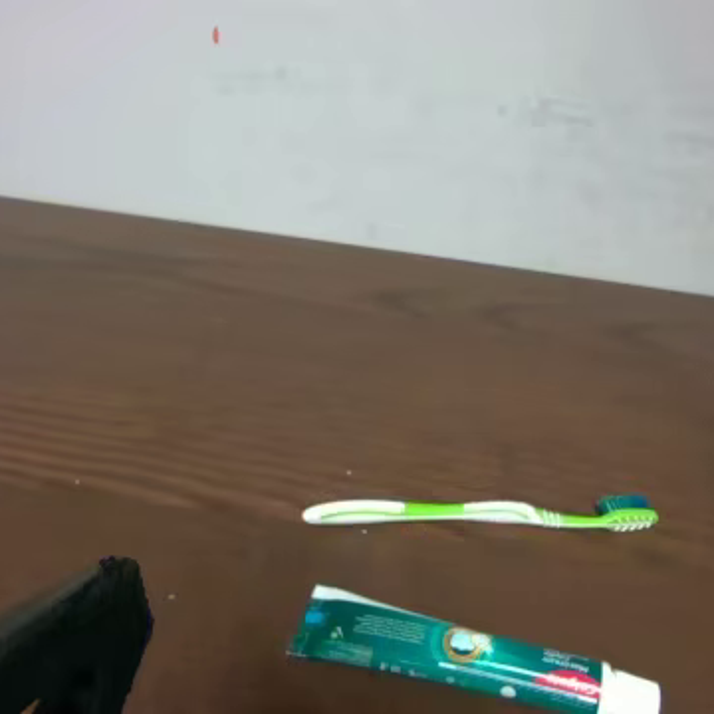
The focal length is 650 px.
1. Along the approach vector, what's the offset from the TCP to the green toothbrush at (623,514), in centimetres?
20.5 cm
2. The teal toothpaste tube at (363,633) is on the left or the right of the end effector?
left
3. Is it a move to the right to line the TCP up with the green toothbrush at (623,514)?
yep
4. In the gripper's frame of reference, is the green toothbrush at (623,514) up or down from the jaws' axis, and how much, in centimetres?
down 15.7 cm
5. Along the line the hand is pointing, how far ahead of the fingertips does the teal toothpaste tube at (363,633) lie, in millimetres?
114 mm
